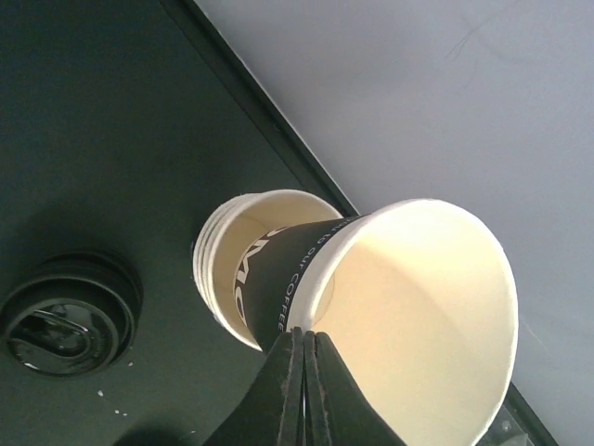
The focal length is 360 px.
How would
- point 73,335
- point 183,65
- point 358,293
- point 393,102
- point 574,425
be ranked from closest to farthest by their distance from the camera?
1. point 358,293
2. point 73,335
3. point 393,102
4. point 183,65
5. point 574,425

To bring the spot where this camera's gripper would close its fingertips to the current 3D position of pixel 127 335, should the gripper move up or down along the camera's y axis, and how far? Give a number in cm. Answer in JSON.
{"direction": "down", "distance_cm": 5.0}

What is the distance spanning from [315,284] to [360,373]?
85mm

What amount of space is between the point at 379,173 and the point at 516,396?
1.156 ft

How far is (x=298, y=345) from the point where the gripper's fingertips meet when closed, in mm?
12

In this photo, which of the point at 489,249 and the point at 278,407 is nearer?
the point at 278,407

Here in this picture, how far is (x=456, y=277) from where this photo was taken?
144 millimetres

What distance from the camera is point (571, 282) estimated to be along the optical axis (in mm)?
284

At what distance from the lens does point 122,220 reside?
1.027 ft

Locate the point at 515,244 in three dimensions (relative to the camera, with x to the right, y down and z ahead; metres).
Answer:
(0.185, 0.017, 0.300)

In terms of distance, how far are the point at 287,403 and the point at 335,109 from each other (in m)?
0.321

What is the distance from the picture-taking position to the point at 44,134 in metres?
0.296

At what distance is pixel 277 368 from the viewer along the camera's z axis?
0.073 m

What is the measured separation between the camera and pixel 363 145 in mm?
354

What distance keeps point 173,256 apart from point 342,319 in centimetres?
20.1

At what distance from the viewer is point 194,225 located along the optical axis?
13.21 inches

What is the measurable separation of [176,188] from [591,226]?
0.322 m

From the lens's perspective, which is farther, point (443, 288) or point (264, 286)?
point (443, 288)

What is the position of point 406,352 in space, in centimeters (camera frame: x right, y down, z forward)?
(4.8, 5.5, 15.4)

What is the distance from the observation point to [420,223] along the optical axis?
0.430 feet

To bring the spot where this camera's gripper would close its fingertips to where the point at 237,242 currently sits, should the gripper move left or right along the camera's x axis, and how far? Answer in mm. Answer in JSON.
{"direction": "left", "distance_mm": 33}

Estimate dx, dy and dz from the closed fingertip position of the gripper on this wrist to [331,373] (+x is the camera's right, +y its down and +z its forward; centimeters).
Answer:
(0.5, -0.4, -2.5)

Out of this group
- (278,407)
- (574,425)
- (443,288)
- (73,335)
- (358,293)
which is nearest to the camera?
(278,407)

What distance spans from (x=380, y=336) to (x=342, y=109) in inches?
9.34

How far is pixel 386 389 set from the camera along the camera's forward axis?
0.150 meters

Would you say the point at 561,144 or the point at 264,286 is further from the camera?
the point at 561,144

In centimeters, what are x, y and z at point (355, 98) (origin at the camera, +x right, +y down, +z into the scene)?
(5.4, -11.0, 32.0)
